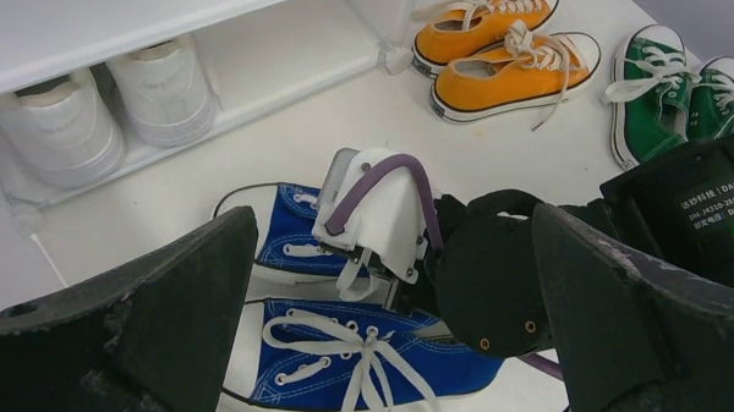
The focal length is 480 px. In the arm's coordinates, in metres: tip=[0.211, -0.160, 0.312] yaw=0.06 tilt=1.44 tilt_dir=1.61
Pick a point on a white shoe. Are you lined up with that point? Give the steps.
White shoe: pixel (61, 127)
Going straight down, the gripper lands at: (333, 349)
Error right in the image: about -0.216 m
Error up in the image: about 0.139 m
Image right, in the arm's axes = (cos(yaw), sin(yaw)) = (cos(0.06), sin(0.06)) = (0.998, 0.060)
Image up, in the arm's axes = (-sin(yaw), cos(yaw)) = (-0.060, 0.998)
Move = error right * image right + error up * image up = -0.216 * (0.998, 0.060) + 0.139 * (-0.060, 0.998) = (-0.224, 0.126) m
New position = tip + move = (0.211, -0.160) + (-0.224, 0.126) = (-0.013, -0.034) m
Length of the move = sqrt((-0.224)^2 + 0.126^2) = 0.257 m
Lined up (within 0.02 m)? 0.257 >= 0.02, so no
